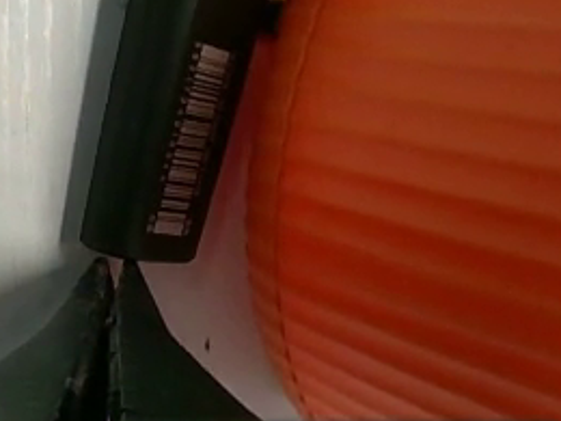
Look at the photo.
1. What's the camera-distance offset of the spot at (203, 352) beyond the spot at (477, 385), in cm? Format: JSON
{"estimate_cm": 5.0}
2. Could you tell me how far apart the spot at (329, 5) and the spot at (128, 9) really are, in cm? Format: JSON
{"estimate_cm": 3.3}
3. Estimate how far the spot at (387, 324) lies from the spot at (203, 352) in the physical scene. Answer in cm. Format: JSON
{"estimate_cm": 5.4}
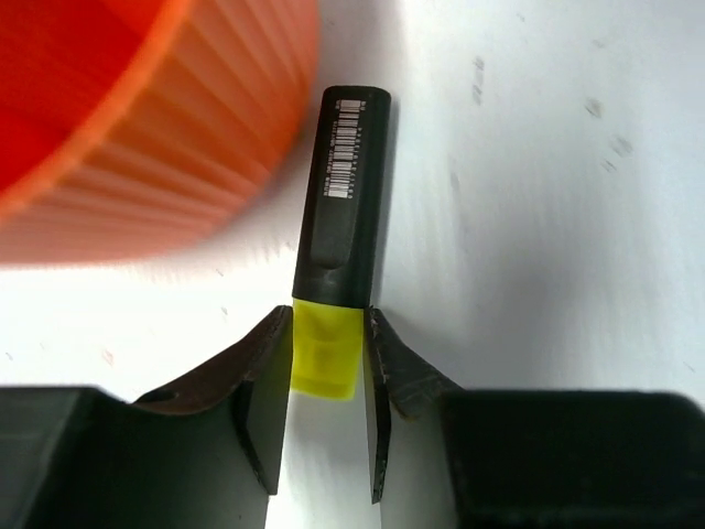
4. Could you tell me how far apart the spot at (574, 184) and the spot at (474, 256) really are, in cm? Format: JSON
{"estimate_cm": 4.2}
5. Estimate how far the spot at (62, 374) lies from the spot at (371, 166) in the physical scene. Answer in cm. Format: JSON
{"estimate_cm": 14.8}
